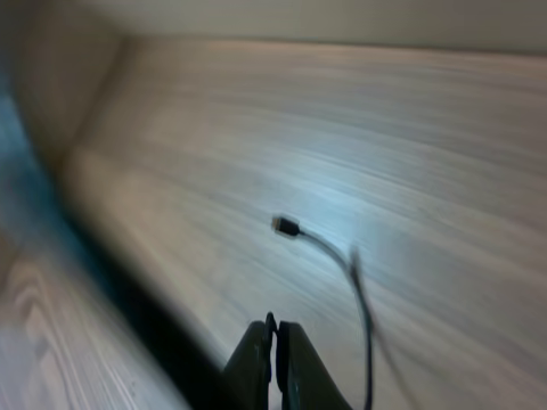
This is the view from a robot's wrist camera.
Figure out whether pixel (199, 319) or pixel (209, 146) is nearer the camera.
Answer: Pixel (199, 319).
Is pixel (114, 309) farther from the camera than pixel (349, 359)? Answer yes or no.
Answer: Yes.
Give the depth of pixel (283, 97) relative to the camera. No need to be exact. Say it as you would aloud.
Answer: Four hundred seventy-four millimetres.
Compute the depth of pixel (484, 90) in camera coordinates. No need to be exact. Say it as you would aloud.
Answer: Three hundred twenty millimetres.
In this image, is pixel (98, 310) over 250 millimetres away from the camera? Answer yes or no.
Answer: Yes.
Using depth, how far is pixel (114, 309) from pixel (199, 319)? No need to be exact. Say it as you would aloud.
Answer: One hundred ninety-six millimetres.
